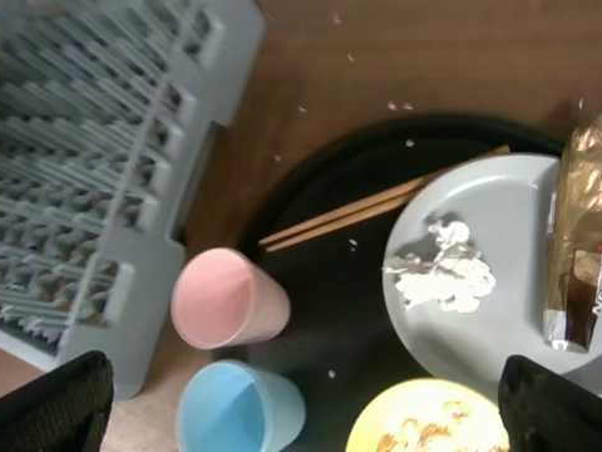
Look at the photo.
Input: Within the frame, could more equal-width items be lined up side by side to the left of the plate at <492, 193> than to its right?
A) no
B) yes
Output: B) yes
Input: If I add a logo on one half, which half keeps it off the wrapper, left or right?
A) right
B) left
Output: B) left
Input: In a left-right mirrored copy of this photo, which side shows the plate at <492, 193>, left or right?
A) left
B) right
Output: A) left
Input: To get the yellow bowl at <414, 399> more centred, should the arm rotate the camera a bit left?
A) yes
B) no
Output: B) no
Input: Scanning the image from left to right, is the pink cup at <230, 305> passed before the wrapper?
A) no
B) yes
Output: B) yes
